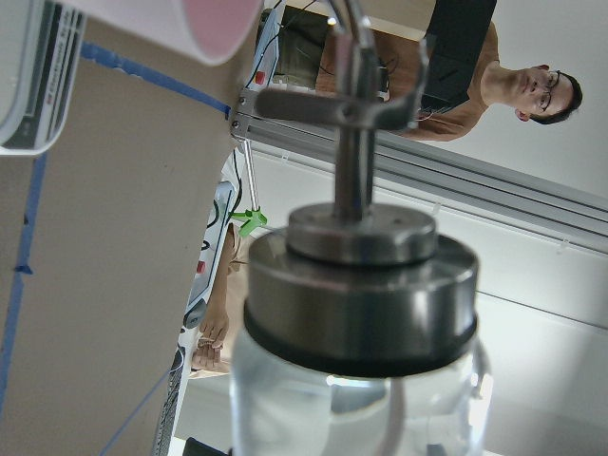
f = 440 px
How far into the scene is point <176, 250>, counting from the camera, in cm? -> 53.5 centimetres
What is the depth value of point <421, 34>, in cm? -> 117.9 centimetres
How far from the camera would you say point <17, 168> is, in cm? -> 22.2 centimetres
What's the distance from my viewpoint to point <73, 348>, in cm? -> 34.0 centimetres
